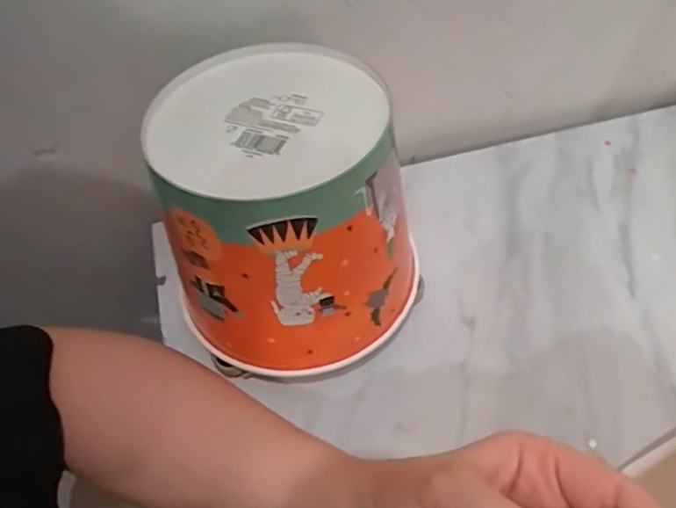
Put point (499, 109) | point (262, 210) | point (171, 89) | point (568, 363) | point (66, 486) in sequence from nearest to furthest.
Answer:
point (262, 210)
point (171, 89)
point (568, 363)
point (499, 109)
point (66, 486)

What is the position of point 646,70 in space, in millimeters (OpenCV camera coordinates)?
(240, -142, 458)

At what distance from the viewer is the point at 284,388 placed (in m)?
0.384

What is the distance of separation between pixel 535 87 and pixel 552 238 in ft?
0.386

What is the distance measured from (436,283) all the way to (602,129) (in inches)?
8.07

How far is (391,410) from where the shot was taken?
0.375m

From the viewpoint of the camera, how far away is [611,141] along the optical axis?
0.467m

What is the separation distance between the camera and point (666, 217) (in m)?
0.429

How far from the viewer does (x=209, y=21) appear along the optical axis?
369mm

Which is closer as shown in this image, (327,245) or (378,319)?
(327,245)

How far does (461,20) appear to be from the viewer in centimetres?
38.9

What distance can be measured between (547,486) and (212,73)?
0.277 metres

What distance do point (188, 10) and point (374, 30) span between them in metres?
0.118

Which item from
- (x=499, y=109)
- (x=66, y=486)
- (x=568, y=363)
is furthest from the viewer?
(x=66, y=486)

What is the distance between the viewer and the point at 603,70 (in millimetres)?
446

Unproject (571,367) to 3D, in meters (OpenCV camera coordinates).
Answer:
(0.149, 0.073, 0.376)

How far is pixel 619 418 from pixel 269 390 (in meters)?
0.219

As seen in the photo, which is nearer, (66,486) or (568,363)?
(568,363)

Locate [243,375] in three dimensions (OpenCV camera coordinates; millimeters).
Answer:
(-61, 79, 383)

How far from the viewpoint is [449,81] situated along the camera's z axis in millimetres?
435

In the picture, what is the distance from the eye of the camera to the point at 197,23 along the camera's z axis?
0.371 meters

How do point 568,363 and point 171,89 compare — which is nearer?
point 171,89

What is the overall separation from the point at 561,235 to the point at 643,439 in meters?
0.146
